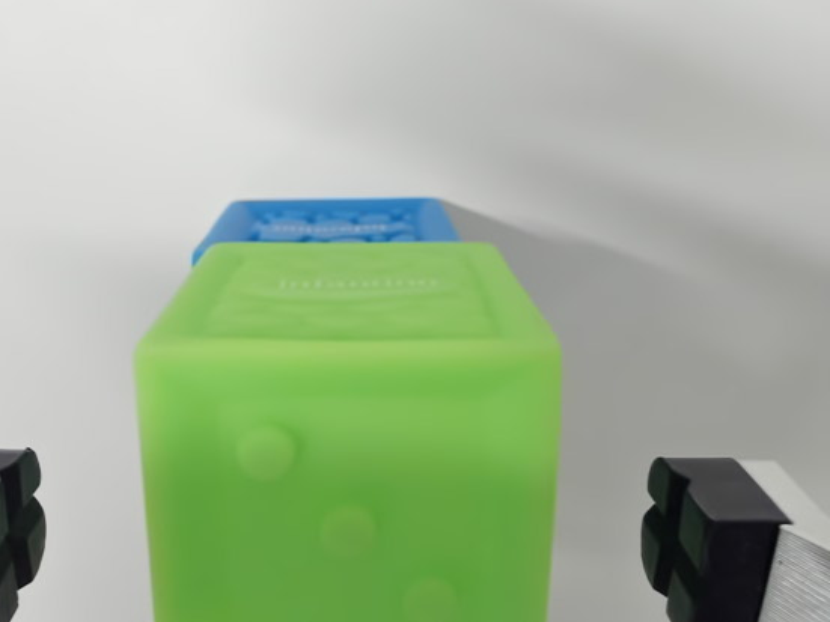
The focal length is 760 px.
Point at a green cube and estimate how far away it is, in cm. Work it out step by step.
Position in the image: (350, 402)
Edge pixels: (142, 438), (558, 438)
Apparent size = 558 − 142 = 416 px
Real size ≈ 5.2 cm
Depth = focal length × real size / apparent size = 760 × 5.2 / 416 = 9.5 cm
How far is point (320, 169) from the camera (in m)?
0.190
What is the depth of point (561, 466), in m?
0.213
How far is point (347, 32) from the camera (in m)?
0.181
